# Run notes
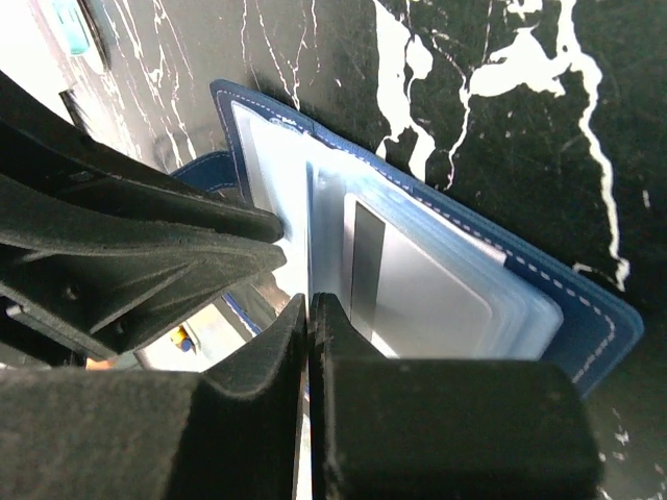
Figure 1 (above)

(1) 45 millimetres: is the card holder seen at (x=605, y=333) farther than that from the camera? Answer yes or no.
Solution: Yes
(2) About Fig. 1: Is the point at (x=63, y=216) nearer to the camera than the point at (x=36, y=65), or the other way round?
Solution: The point at (x=63, y=216)
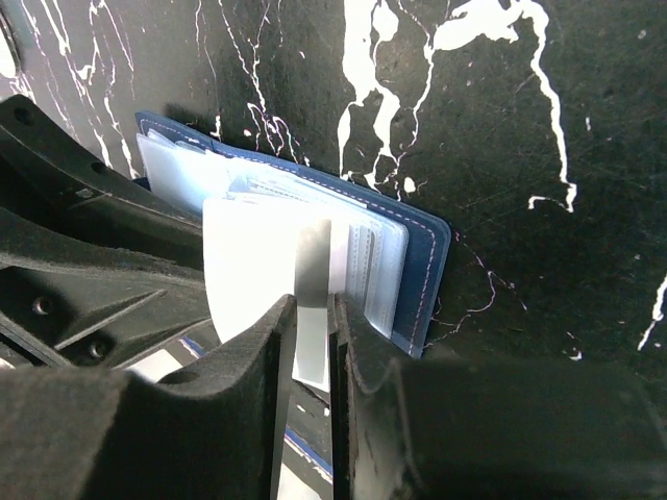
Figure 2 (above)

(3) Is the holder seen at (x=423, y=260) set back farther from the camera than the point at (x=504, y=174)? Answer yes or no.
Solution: Yes
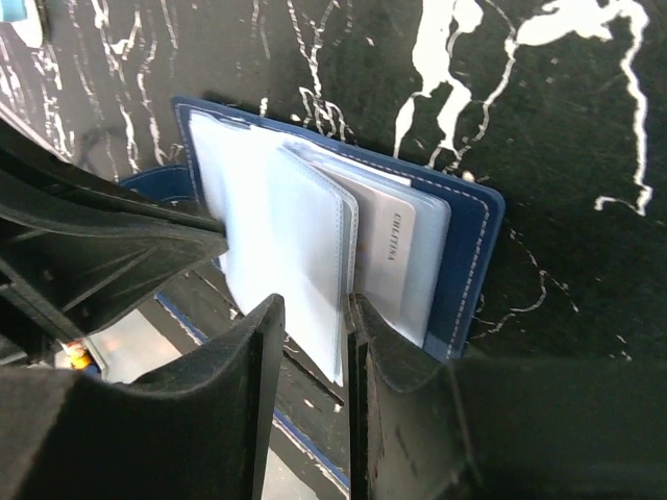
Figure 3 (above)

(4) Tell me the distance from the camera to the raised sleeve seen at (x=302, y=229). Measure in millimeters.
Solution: 156 millimetres
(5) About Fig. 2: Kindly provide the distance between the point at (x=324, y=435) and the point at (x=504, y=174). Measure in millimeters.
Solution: 207 millimetres
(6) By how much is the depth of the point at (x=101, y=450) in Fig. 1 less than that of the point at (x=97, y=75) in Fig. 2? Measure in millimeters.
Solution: 188 millimetres
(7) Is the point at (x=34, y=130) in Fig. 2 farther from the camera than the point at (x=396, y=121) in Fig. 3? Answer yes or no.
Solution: Yes
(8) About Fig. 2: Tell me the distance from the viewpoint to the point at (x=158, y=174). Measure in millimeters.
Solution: 181 millimetres
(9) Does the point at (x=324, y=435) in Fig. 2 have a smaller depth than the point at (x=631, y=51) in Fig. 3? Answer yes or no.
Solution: No
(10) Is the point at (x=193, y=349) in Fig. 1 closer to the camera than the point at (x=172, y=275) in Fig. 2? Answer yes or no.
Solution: No
